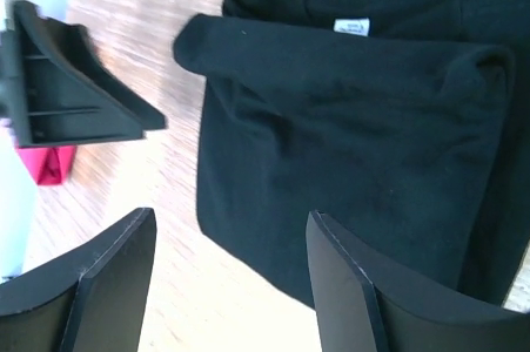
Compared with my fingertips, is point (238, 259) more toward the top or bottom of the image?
bottom
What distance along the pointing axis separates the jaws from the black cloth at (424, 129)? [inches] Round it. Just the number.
4
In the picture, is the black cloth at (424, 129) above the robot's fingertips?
yes
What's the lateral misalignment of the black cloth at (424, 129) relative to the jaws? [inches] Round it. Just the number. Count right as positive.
4
